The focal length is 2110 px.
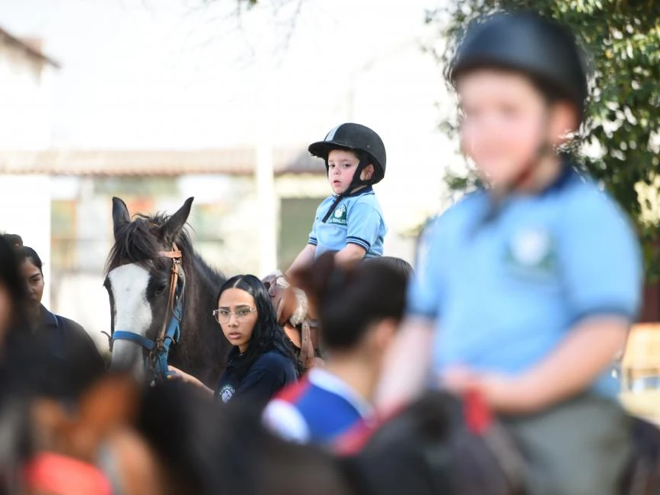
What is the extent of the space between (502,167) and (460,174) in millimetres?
18897

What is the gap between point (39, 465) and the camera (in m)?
3.81

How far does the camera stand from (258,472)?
156 inches

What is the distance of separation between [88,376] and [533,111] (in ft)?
4.21

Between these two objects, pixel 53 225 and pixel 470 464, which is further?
pixel 53 225

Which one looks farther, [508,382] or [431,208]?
[431,208]

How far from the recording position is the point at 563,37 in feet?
16.7

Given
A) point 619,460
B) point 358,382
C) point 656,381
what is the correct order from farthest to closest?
1. point 656,381
2. point 358,382
3. point 619,460

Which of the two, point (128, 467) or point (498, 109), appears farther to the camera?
point (498, 109)

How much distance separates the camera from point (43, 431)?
12.8 ft

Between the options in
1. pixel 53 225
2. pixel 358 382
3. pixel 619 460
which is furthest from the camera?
pixel 53 225

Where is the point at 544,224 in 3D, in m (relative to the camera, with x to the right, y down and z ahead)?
(0.49, -0.05, 4.77)

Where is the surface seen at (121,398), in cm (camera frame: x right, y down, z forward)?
(-39, 28, 392)

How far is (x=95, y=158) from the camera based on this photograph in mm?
39503

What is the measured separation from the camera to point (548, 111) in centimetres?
499

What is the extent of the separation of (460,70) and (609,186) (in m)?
14.1

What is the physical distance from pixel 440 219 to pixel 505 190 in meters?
0.55

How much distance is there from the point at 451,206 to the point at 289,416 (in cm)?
72

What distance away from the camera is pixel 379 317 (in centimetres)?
560

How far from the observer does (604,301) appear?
4543 mm

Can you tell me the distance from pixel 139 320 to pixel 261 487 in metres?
9.14

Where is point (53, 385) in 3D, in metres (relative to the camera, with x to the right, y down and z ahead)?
(-0.55, 0.27, 4.18)

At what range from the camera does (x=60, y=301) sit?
4633 cm
